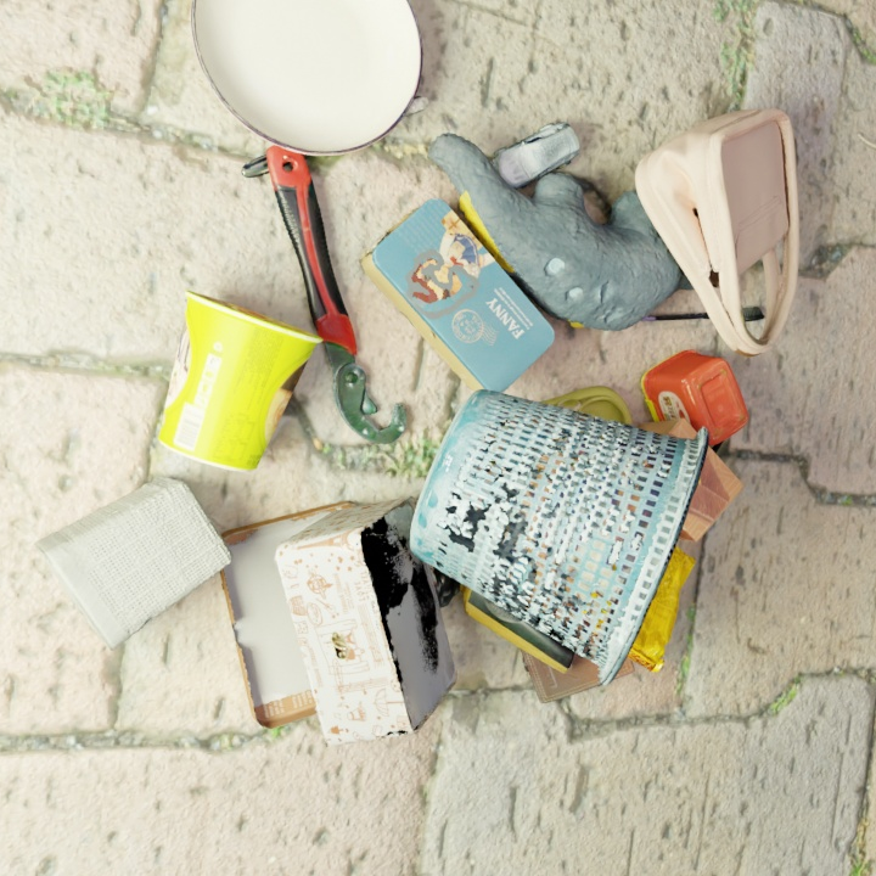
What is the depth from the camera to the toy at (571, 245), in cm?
104.9
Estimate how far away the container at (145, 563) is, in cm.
87.6
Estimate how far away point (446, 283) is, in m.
0.964
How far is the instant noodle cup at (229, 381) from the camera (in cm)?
89.7
